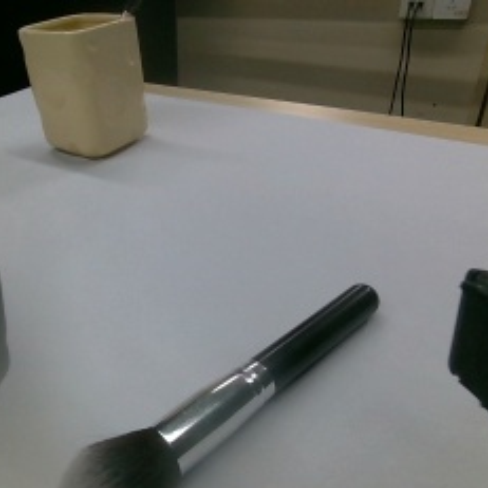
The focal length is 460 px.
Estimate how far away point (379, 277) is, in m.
0.25
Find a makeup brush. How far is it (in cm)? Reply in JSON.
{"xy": [125, 472], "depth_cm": 14.6}
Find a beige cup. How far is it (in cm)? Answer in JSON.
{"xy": [81, 47], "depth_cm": 35.8}
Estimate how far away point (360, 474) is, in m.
0.16
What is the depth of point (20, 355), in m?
0.22
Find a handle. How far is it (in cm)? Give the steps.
Pixel: (298, 349)
Opposite edges: (309, 318), (330, 347)
Apparent span = √((330 - 309)² + (347 - 318)²) = 36 px
Physical span ≈ 1.5 cm
Distance from the camera = focal length × physical span / apparent span = 460 × 1.5 / 36 = 19.2 cm
